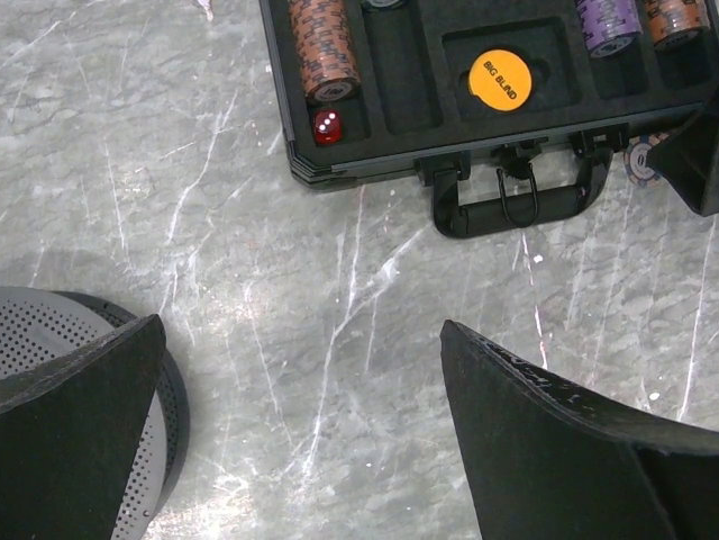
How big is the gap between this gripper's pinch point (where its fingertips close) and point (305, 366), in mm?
226

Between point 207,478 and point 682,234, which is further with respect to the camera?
point 682,234

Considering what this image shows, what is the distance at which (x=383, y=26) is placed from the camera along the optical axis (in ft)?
1.199

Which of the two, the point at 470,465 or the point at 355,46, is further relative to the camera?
the point at 355,46

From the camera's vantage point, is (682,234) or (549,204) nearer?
(549,204)

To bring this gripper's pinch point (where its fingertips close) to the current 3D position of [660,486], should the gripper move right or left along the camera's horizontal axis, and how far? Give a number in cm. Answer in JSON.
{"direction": "right", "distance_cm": 5.2}

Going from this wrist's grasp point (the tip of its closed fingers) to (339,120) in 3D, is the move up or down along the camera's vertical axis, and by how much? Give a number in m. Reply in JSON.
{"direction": "up", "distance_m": 0.124}

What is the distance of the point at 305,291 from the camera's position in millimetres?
372

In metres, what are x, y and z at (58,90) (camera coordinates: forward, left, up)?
(0.360, 0.235, 0.141)

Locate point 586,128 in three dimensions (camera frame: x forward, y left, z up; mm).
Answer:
(359, -161, 100)

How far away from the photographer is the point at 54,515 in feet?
0.278

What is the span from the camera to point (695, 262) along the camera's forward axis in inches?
16.49

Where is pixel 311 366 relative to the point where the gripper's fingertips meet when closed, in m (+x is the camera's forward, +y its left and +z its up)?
(0.219, 0.019, -0.055)

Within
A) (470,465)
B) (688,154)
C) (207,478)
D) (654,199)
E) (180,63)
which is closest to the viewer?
(470,465)

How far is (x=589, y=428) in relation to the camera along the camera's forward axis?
2.86 inches

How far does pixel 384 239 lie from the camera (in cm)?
38.4

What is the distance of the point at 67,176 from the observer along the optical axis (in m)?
0.355

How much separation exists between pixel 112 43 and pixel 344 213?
22.8cm

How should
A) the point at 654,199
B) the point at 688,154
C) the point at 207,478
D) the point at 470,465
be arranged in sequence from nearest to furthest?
1. the point at 470,465
2. the point at 688,154
3. the point at 207,478
4. the point at 654,199

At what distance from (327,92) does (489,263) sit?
181mm

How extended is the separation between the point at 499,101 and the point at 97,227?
1.043ft

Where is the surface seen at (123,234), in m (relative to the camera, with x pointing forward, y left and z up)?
(0.357, 0.181, 0.027)

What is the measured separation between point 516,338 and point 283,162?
22.9 cm

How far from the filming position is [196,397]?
1.159 ft

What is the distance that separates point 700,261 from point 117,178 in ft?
1.557

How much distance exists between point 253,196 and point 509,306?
21.9 centimetres

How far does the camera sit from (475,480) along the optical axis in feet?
0.390
